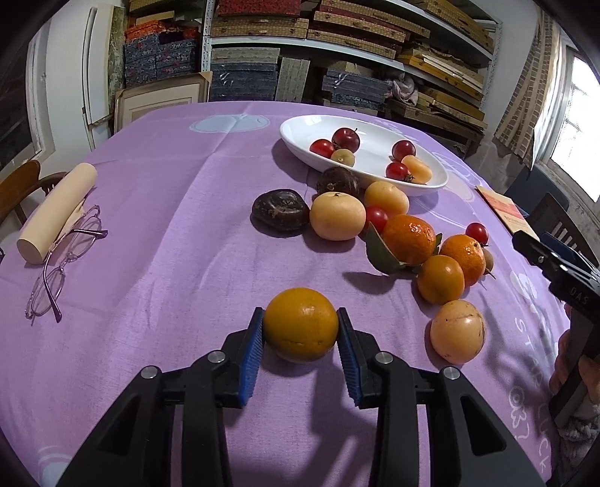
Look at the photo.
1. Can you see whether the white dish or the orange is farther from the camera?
The white dish.
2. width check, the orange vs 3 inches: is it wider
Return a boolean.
False
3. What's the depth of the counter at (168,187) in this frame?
8.6 inches.
